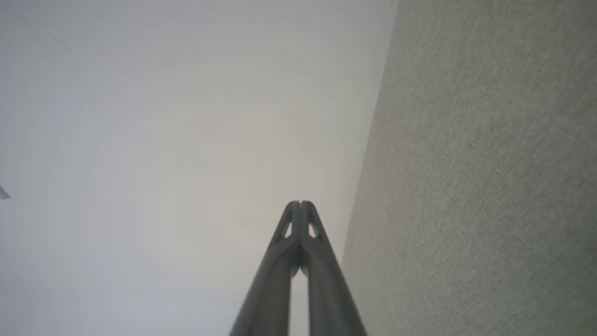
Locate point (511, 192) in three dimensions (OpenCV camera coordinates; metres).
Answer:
(0.124, 0.015, 0.131)

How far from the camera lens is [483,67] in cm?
14.9

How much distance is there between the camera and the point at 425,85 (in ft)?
0.719

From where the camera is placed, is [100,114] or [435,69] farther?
[100,114]

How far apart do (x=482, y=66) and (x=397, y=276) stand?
231mm

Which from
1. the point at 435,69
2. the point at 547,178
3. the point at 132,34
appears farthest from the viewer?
the point at 132,34

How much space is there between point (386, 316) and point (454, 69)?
0.305 m

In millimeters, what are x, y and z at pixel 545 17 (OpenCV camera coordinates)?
(126, -76, 108)

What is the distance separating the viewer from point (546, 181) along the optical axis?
111 mm

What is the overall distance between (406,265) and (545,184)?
17.1cm

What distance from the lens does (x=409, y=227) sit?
246mm

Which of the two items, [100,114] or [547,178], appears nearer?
[547,178]

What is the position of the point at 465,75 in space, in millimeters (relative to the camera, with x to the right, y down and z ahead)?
(122, -68, 165)

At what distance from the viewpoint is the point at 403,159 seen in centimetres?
26.0

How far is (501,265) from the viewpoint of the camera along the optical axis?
13.8 cm

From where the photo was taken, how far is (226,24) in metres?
0.440

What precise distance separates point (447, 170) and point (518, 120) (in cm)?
6.6

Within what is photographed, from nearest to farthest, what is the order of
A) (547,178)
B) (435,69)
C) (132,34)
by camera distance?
(547,178)
(435,69)
(132,34)

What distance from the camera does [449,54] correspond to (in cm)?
18.3

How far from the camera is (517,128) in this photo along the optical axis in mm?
126

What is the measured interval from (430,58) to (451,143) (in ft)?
0.297

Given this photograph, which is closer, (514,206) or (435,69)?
(514,206)

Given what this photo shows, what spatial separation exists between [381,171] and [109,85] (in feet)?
1.768
